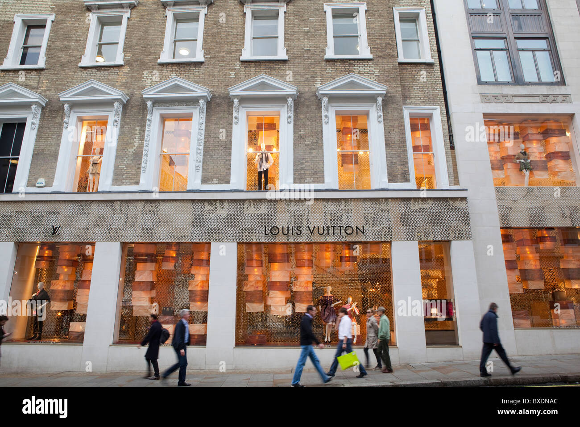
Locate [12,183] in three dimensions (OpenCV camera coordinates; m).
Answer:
(-10.39, -1.11, 12.17)

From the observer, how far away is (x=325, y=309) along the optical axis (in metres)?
10.8

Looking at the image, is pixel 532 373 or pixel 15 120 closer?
pixel 532 373

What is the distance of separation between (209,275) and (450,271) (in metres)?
8.18

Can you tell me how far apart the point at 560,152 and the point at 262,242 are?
11886 mm

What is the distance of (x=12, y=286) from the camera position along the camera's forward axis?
1120cm

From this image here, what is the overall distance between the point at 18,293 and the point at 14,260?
3.77ft

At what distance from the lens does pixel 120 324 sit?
10859 mm

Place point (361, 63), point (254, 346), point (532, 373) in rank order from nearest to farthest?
point (532, 373), point (254, 346), point (361, 63)

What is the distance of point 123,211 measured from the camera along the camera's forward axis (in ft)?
37.1

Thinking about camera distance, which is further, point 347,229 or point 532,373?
point 347,229

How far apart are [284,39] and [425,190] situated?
7.99 metres

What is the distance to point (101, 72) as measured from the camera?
12.8 m

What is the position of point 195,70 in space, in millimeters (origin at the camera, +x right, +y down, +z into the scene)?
(-3679, -5549, 12625)

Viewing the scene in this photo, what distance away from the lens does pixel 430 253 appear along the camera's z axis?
1120 cm

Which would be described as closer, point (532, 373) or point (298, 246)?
point (532, 373)

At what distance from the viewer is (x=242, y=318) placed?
10766mm

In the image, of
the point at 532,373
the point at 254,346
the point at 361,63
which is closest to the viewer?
the point at 532,373

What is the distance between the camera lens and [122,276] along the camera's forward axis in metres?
11.2

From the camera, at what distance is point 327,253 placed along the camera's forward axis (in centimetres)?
1116

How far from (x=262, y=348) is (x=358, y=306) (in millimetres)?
3422

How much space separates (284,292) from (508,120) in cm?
1092
